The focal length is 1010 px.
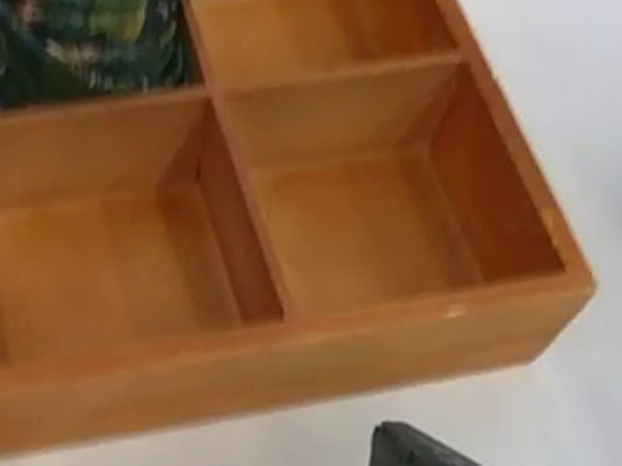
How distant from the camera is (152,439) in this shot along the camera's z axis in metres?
0.299

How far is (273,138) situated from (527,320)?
0.101 metres

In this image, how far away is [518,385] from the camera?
33.6 centimetres

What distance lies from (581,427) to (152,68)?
173 millimetres

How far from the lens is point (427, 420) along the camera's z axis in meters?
0.322

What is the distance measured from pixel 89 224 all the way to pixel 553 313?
14.5 centimetres

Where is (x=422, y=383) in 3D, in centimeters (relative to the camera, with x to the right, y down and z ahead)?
(3.3, 4.8, 32.8)

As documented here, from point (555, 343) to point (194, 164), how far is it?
0.131m

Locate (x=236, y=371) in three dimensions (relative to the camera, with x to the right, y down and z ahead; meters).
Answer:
(-0.021, 0.038, 0.279)

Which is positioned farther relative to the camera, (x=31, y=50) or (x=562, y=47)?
(x=562, y=47)

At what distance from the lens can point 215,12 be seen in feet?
1.303

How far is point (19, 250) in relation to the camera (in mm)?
322

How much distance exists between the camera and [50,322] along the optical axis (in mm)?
309

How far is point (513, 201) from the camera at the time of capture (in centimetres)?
32.7

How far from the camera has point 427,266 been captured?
34.9 centimetres

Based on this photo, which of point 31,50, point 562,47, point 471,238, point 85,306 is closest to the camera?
point 31,50

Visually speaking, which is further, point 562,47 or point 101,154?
point 562,47
